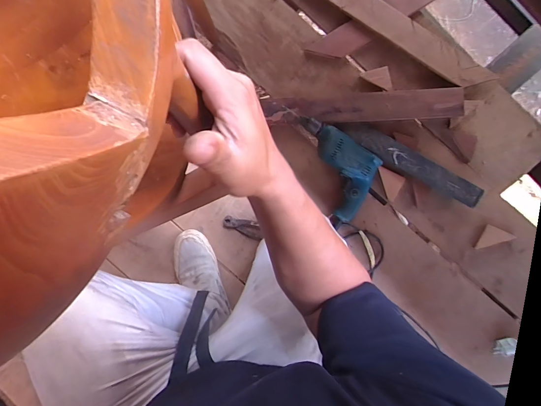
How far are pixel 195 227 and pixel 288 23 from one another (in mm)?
563

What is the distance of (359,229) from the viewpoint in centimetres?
77.2

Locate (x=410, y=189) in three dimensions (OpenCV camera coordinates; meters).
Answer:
(0.322, -0.030, 0.725)

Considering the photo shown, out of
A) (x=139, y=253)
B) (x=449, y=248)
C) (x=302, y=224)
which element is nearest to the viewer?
(x=302, y=224)

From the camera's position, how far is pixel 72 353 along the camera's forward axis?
1.279ft

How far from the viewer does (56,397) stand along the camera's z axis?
392 mm

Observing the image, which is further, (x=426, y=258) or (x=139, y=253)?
(x=139, y=253)

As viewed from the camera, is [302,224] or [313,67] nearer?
[302,224]

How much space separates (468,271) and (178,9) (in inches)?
37.29

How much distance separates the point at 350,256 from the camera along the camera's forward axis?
364 millimetres

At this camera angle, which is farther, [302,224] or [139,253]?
[139,253]

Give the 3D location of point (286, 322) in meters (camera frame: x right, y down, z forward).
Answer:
(0.025, 0.189, 0.498)

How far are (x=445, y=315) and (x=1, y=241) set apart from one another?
821 mm

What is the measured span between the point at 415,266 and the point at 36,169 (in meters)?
0.781

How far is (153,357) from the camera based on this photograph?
46.0 centimetres

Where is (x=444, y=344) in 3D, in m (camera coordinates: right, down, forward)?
(0.407, 0.331, 0.741)

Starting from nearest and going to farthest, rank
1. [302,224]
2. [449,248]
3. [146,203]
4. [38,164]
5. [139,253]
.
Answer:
[38,164] < [302,224] < [146,203] < [449,248] < [139,253]

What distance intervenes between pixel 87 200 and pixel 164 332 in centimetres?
42.1

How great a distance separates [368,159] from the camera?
0.696 meters

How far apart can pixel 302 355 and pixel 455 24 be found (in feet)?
5.363

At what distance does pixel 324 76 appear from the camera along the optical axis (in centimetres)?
78.4

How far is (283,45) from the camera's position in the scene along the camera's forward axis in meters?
0.787

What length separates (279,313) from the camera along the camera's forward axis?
0.503 m
